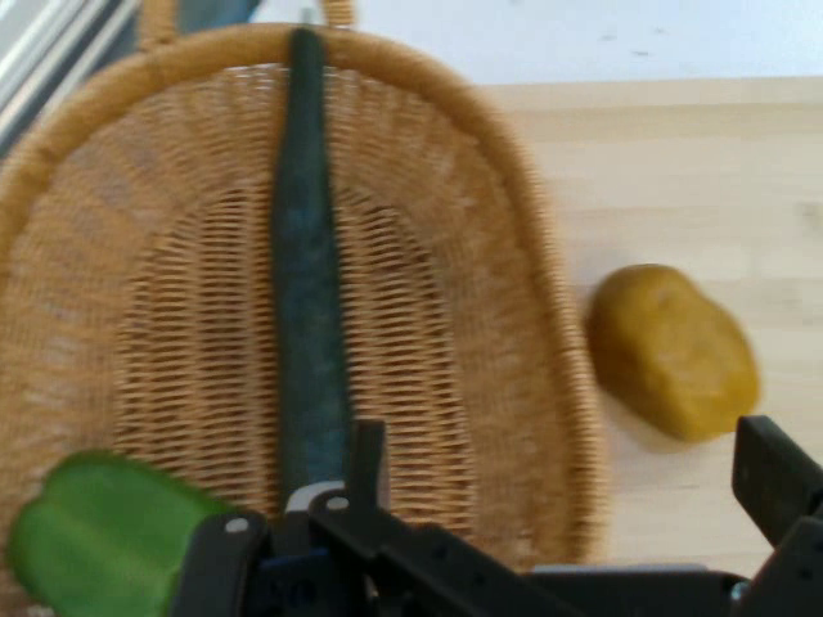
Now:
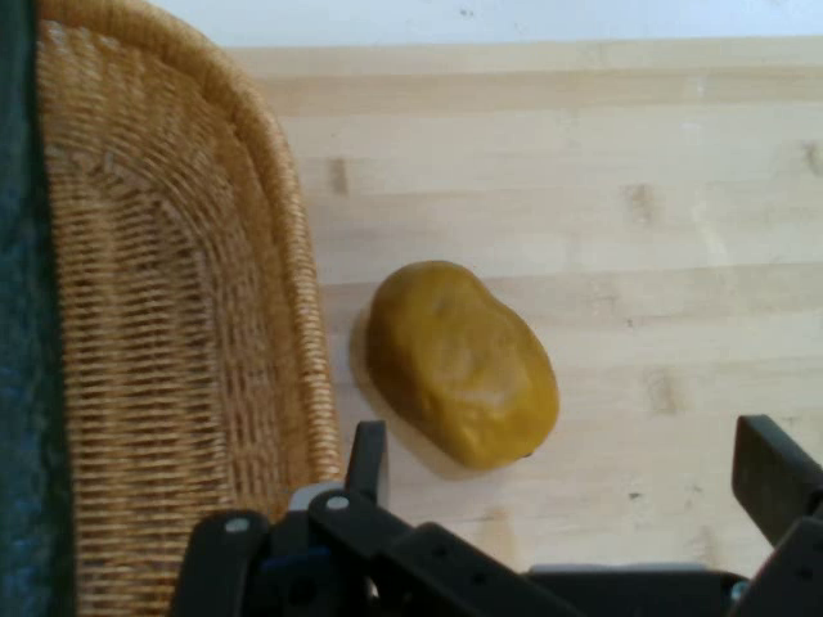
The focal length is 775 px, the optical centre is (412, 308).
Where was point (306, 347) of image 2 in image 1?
[565, 328]
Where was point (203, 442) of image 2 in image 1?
[448, 414]
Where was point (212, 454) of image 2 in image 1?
[457, 424]
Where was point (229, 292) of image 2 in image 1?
[464, 290]
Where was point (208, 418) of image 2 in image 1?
[450, 394]
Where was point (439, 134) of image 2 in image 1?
[628, 159]
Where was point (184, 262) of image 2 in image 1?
[421, 266]
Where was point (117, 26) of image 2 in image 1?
[384, 69]
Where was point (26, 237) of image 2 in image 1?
[325, 239]
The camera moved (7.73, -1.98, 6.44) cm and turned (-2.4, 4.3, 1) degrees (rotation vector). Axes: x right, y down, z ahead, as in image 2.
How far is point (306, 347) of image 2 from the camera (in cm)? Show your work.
Same point in image 1: (565, 328)
Lens distortion: small
Corrected for the turn = (565, 328) rotated by (2.4, -4.3, -1) degrees = (505, 293)
Parallax in x = 505 - 306 = 199 px
Pixels from centre = 505 - 412 = 93 px
Depth = (focal length * move right - pixels from centre * move ahead) / parallax = (775 * 7.73 - 93 * 6.44) / 199 = (5990.75 - 598.92) / 199 = 5391.83 / 199 = 27.1 cm
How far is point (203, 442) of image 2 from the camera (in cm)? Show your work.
Same point in image 1: (448, 414)
Lens distortion: small
Corrected for the turn = (448, 414) rotated by (2.4, -4.3, -1) degrees = (391, 381)
Parallax in x = 391 - 203 = 188 px
Pixels from centre = 391 - 412 = -21 px
Depth = (focal length * move right - pixels from centre * move ahead) / parallax = (775 * 7.73 - (-21) * 6.44) / 188 = (5990.75 - (-135.24)) / 188 = 6125.99 / 188 = 32.6 cm
